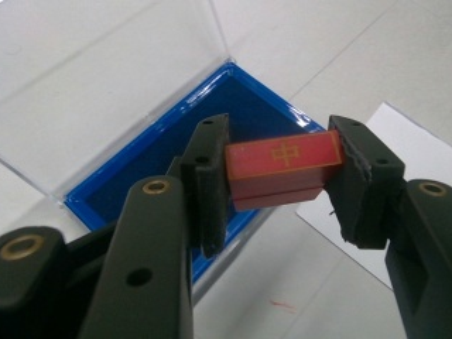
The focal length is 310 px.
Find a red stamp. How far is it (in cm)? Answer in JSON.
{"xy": [284, 173], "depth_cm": 7.8}
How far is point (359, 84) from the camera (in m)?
0.226
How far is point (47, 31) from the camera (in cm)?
22.8
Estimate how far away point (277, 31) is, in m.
0.243
